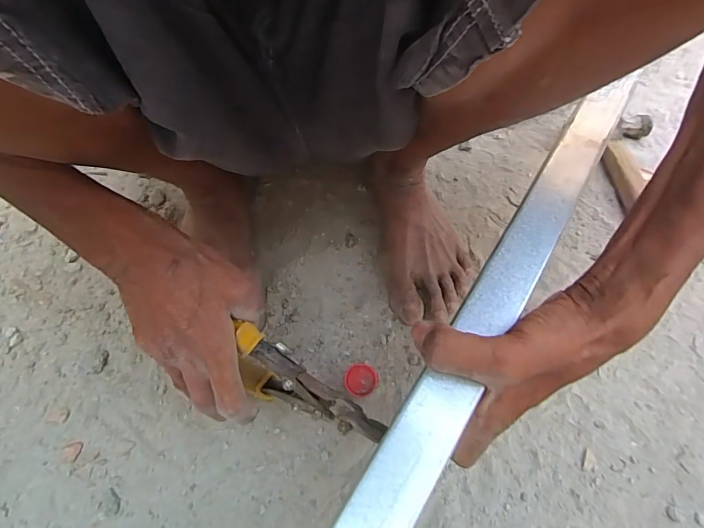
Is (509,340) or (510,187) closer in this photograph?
(509,340)

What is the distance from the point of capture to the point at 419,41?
0.618ft

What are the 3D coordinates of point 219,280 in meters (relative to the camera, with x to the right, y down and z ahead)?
(-0.093, 0.012, 0.284)

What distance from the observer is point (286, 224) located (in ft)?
1.592

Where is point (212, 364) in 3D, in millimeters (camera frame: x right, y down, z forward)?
(-95, 68, 275)

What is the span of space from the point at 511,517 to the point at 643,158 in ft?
1.610

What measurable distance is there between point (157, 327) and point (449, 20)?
25.2 cm

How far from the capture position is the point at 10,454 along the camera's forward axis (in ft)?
1.199

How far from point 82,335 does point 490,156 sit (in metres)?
0.526

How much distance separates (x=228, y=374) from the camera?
28.1 centimetres

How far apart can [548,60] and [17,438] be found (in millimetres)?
503

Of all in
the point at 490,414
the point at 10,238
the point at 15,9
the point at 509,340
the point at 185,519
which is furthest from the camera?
the point at 10,238

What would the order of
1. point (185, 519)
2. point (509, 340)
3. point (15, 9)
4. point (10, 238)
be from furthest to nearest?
point (10, 238) → point (185, 519) → point (509, 340) → point (15, 9)

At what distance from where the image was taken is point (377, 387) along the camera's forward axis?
395mm

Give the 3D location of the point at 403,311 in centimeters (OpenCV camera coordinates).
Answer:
(5.4, 4.9, 42.2)

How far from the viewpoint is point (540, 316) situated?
222 mm

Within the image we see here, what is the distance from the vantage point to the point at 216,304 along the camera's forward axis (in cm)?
28.0

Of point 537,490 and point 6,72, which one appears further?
point 537,490

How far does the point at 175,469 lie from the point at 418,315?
26.5 cm

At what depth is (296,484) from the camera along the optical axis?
354 millimetres

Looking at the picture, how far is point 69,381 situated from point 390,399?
1.023 ft

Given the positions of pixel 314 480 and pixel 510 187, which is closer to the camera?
pixel 314 480

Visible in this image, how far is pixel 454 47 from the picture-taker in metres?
0.170
